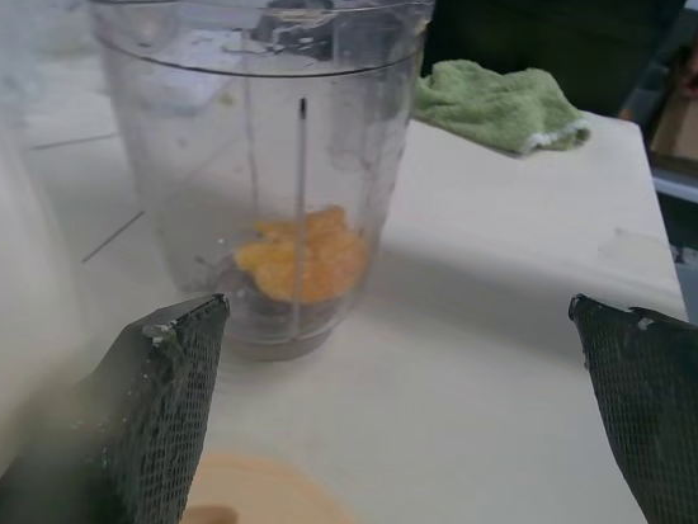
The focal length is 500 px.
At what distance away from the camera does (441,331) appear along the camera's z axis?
0.290 metres

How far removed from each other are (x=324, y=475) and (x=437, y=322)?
0.384 ft

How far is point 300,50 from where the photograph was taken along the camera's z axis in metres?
0.152

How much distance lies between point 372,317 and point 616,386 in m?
0.215

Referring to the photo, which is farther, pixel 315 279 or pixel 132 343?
pixel 315 279

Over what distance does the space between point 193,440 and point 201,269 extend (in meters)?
0.149

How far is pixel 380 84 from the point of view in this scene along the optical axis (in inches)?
6.95

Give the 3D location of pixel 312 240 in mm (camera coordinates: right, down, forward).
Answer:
(-16, -9, 215)

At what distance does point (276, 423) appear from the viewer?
0.769 ft

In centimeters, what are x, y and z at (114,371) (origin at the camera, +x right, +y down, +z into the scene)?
(-3.0, 1.4, 6.3)

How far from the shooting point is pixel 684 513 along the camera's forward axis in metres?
0.065

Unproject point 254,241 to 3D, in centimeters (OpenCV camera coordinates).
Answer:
(-3.9, -0.8, 20.4)

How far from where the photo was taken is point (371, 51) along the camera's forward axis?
0.162 meters

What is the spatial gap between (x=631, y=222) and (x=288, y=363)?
0.318 meters

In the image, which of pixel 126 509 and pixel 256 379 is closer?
pixel 126 509

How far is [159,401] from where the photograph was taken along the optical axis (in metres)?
0.065

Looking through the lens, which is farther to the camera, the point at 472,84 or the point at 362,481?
the point at 472,84

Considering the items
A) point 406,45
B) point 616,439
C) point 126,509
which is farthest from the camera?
point 406,45

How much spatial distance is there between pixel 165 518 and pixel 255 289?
0.161m

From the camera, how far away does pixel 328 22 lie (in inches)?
5.81

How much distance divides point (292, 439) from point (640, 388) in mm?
178

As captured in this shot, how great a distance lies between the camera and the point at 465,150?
1.602 ft

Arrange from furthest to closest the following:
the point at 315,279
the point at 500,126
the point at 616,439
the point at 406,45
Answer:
the point at 500,126
the point at 315,279
the point at 406,45
the point at 616,439
